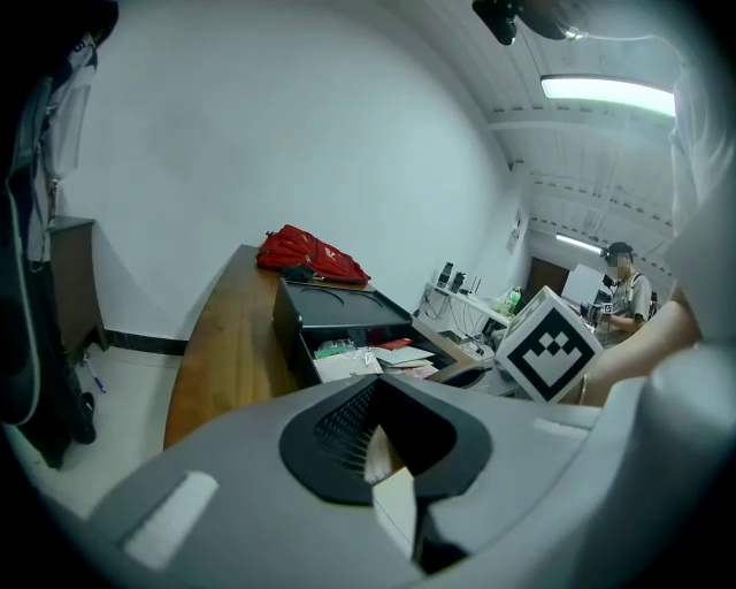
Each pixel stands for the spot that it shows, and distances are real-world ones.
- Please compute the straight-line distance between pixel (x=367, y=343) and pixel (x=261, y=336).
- It comes to 7.0 inches.
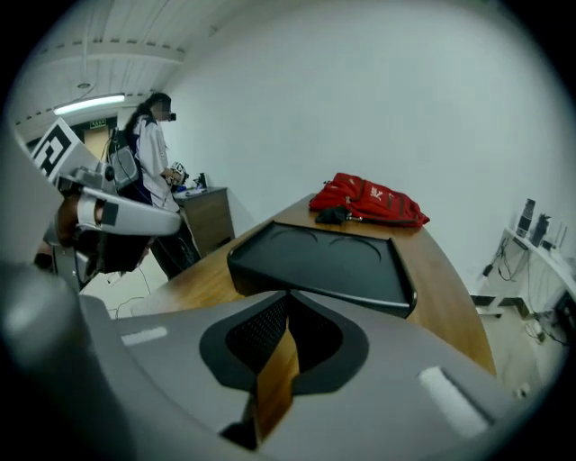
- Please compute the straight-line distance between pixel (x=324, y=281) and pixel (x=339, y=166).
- It comes to 31.8 inches.
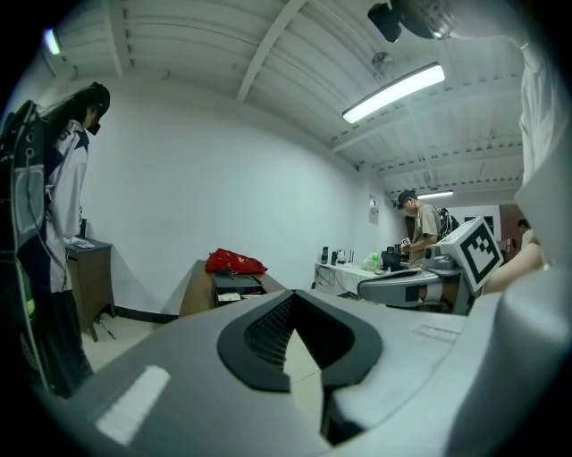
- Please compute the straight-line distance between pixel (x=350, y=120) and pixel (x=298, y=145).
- It comes to 31.9 inches.
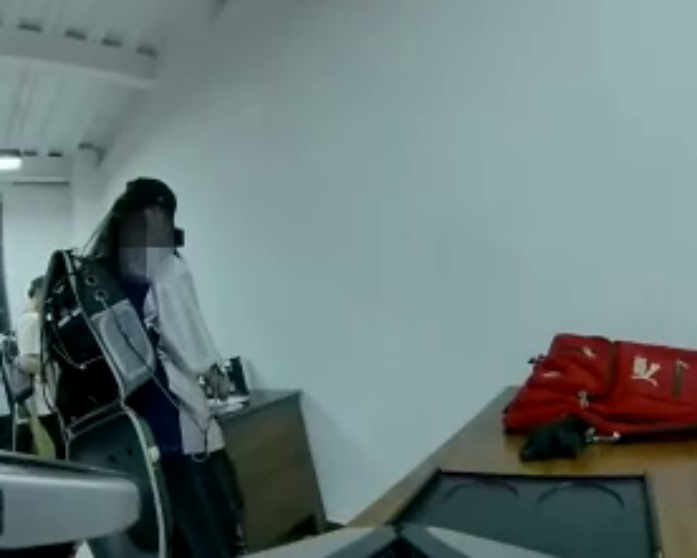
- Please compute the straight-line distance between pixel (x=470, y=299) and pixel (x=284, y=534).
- It comes to 46.8 inches.
